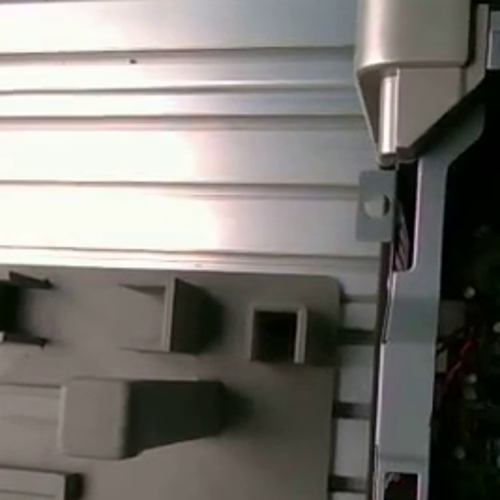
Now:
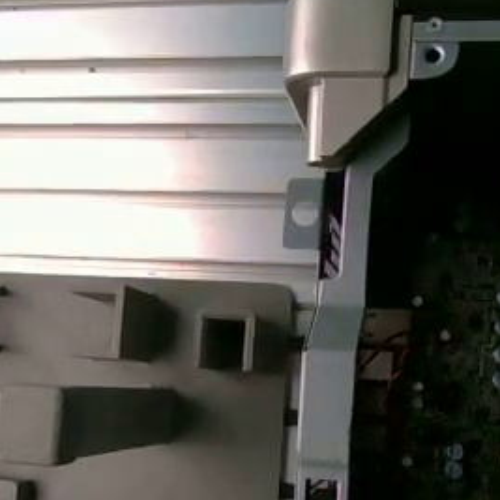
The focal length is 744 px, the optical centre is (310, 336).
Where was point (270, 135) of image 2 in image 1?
[322, 126]
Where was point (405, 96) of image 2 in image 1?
[482, 86]
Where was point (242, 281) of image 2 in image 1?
[289, 273]
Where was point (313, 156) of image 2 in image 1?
[387, 147]
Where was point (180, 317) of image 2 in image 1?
[227, 310]
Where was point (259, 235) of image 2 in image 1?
[308, 226]
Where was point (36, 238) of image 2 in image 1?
[80, 231]
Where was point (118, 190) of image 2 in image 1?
[163, 182]
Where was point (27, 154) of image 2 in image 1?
[70, 147]
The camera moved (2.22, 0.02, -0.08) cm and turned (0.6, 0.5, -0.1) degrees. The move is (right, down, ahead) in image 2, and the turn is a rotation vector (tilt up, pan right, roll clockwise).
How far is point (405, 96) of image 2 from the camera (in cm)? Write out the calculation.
Match in image 1: (482, 86)
Lens distortion: small
Corrected for the turn = (482, 86) rotated by (-0.6, -0.5, 0.1) degrees = (475, 95)
Shift in x = 475 − 405 = 70 px
Pixels from centre = 475 − 310 = 165 px
Depth = (focal length × move right − pixels from centre × move ahead) / shift = (744 × 2.22 − 165 × (-0.08)) / 70 = (1651.68 − (-13.2)) / 70 = 1664.88 / 70 = 23.8 cm
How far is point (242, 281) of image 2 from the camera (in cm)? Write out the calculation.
Match in image 1: (289, 273)
Lens distortion: small
Corrected for the turn = (289, 273) rotated by (-0.6, -0.5, 0.1) degrees = (283, 281)
Shift in x = 283 − 242 = 41 px
Pixels from centre = 283 − 310 = -27 px
Depth = (focal length × move right − pixels from centre × move ahead) / shift = (744 × 2.22 − (-27) × (-0.08)) / 41 = (1651.68 − 2.16) / 41 = 1649.52 / 41 = 40.2 cm
